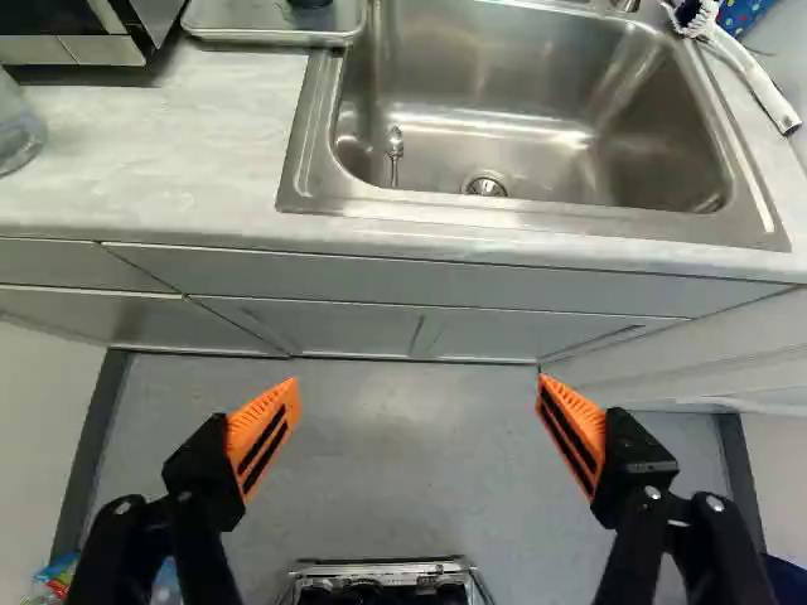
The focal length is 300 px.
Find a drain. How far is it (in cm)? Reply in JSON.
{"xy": [483, 185], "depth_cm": 61.6}
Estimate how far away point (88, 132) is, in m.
0.335
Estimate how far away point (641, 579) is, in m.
0.081
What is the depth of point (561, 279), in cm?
40.2
